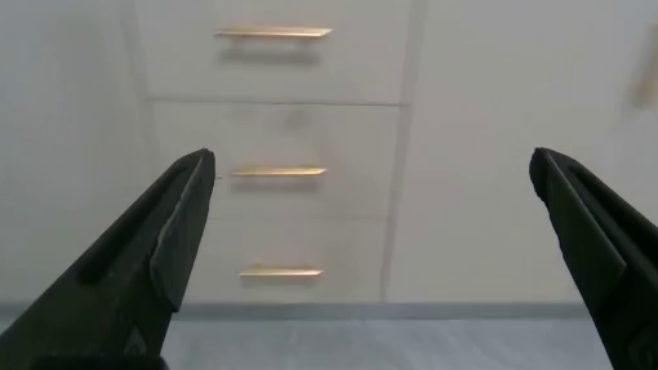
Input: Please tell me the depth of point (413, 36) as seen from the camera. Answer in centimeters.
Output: 60.3 cm
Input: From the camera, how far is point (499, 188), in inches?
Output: 29.7 in
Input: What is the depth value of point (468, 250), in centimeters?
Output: 83.0 cm
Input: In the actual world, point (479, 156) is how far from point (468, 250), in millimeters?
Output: 213 mm
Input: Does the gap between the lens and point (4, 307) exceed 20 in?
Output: yes
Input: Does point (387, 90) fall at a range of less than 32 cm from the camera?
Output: no
